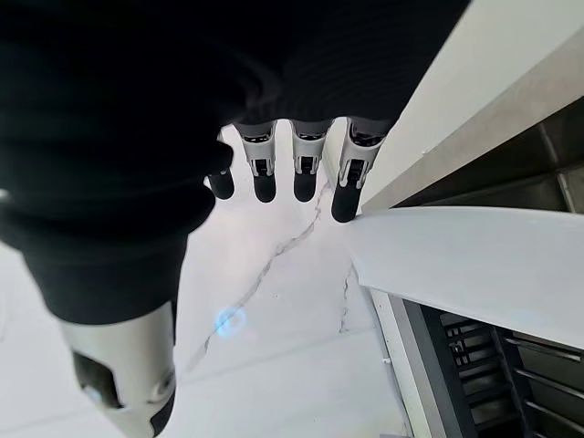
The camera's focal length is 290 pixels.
The spot at (241, 418) from the spot at (95, 416), distance, in cm?
Answer: Approximately 23.1 cm
Estimate the camera's range to the spot at (253, 224). [cm]
Answer: Approximately 51.0 cm
Kindly provide the distance between the spot at (170, 352) and the spot at (228, 306). [cm]
Answer: Approximately 44.7 cm
For this image, determine the depth of the spot at (228, 306). [cm]
Answer: Approximately 51.0 cm
Need depth of the spot at (566, 38) from the camera. [cm]
Answer: Approximately 13.2 cm
